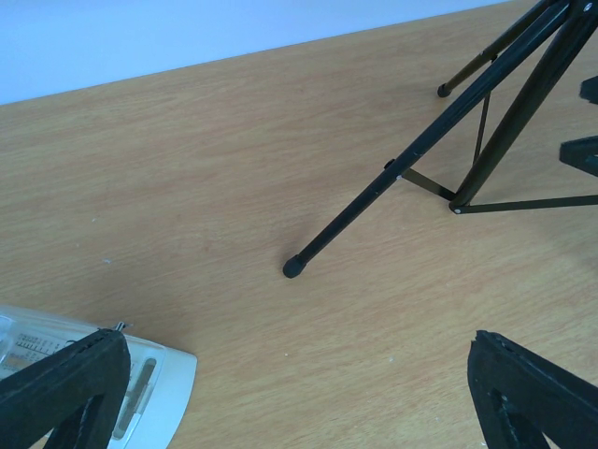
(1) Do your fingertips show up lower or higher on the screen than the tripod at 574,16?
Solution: In the image, the fingertips appear lower than the tripod at 574,16.
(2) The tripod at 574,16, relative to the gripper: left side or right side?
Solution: My answer: right.
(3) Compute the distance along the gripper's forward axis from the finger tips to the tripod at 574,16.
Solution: That'd be 17.8 centimeters.
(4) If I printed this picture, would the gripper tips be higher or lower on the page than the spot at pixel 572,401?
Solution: The gripper tips are higher in the picture.
